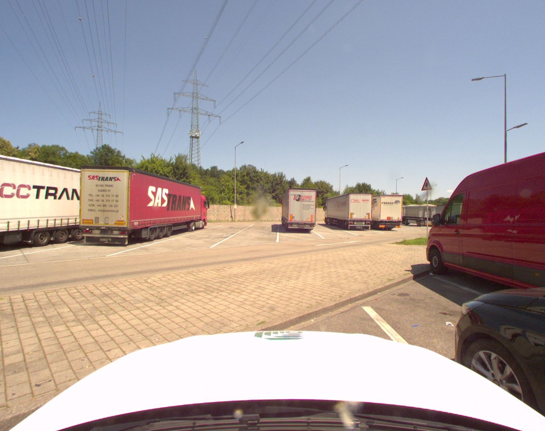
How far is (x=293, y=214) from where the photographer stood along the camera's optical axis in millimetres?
26699

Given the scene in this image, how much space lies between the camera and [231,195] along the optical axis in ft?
168

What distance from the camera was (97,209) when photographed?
15.1 m

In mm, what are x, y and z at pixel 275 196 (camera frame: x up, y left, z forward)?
(3705, -668, 59352)

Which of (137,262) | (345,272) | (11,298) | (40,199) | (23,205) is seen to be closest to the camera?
(11,298)

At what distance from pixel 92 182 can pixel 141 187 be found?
2278mm

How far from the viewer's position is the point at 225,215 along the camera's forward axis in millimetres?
47864

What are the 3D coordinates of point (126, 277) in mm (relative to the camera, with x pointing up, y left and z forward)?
(-1519, 3628, 7438)

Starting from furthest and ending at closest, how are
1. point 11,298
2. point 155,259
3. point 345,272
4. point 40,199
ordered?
point 40,199 > point 155,259 > point 345,272 > point 11,298

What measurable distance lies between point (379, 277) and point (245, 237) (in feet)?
51.1

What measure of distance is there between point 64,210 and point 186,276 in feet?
42.8

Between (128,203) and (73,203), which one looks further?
(73,203)

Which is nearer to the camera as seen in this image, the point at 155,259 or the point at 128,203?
the point at 155,259

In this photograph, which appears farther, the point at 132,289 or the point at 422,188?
the point at 422,188

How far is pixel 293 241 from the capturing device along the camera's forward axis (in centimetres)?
1961

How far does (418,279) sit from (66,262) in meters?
11.6

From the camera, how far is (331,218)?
42771mm

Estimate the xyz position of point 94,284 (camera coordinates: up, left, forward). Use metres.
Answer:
(-1.39, 3.62, 6.06)

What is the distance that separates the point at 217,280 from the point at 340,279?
2.82 meters

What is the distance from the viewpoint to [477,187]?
20.4 feet

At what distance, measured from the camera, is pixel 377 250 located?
1235 cm

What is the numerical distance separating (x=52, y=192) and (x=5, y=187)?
101 inches

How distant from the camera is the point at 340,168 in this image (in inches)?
2706
